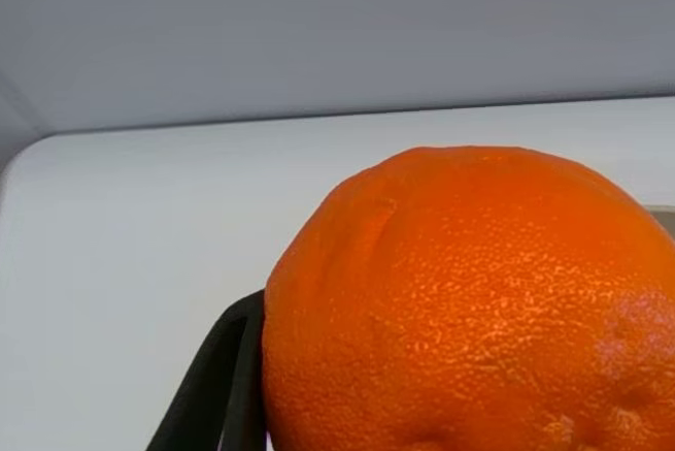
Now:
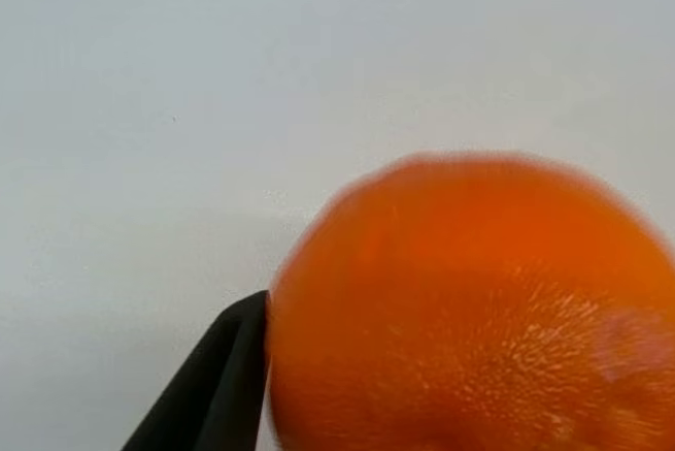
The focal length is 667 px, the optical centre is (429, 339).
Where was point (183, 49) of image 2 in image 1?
[134, 282]
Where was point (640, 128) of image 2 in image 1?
hidden
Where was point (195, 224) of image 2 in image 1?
[143, 370]
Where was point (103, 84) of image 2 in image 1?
[93, 306]
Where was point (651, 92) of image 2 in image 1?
hidden
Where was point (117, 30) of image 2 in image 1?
[99, 278]
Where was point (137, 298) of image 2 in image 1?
[114, 413]
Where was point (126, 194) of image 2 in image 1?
[106, 360]
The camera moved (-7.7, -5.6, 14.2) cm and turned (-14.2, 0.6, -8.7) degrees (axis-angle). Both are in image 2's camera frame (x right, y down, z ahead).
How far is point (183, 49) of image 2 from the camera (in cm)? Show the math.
In image 1: (134, 282)
Lens distortion: small
Without the rotation = (134, 282) rotated by (14.2, -0.6, 8.7) degrees = (133, 59)
Shift in x = 133 - 183 = -50 px
Pixels from centre = 133 - 429 = -296 px
Depth = (focal length * move right - pixels from centre * move ahead) / shift = (667 * (-7.7) - (-296) * 14.2) / (-50) = (-5135.9 - (-4203.2)) / (-50) = -932.7 / (-50) = 18.7 cm
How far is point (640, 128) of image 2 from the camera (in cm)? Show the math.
In image 1: hidden, so can't triangulate
Depth by eye: about 17.7 cm
